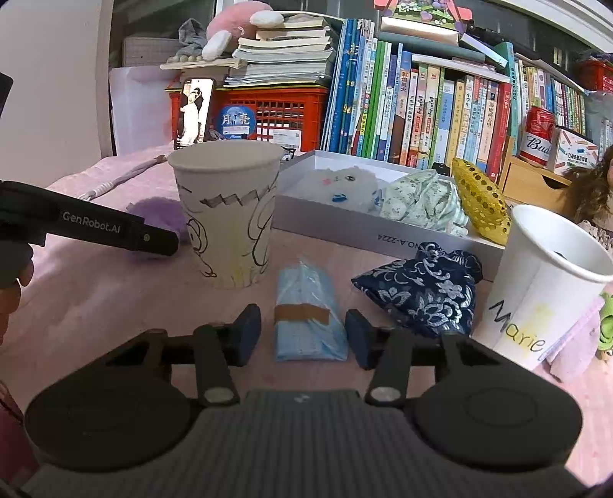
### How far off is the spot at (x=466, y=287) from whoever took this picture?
About 16.1 cm

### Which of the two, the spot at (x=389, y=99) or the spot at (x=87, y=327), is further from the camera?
The spot at (x=389, y=99)

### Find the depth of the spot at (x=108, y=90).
About 43.0 cm

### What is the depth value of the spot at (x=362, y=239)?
About 24.3 cm

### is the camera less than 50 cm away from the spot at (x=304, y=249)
Yes

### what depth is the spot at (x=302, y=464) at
About 3.8 cm

